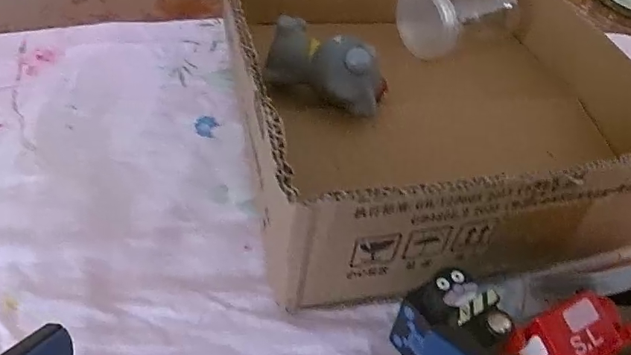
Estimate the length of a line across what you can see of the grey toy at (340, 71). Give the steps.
Actual size ≈ 7.1 cm
Edge pixels: (270, 46), (385, 87)
Size in pixels = √((385 − 270)² + (87 − 46)²) = 122 px
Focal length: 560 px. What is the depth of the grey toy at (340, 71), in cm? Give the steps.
Distance = focal length × actual size ÷ size in pixels = 560 × 7.1 ÷ 122 = 32.6 cm
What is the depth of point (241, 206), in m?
0.293
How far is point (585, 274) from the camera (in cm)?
24.0
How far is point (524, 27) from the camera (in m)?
0.400
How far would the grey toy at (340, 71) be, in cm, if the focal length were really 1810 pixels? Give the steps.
Distance = focal length × actual size ÷ size in pixels = 1810 × 7.1 ÷ 122 = 105.3 cm
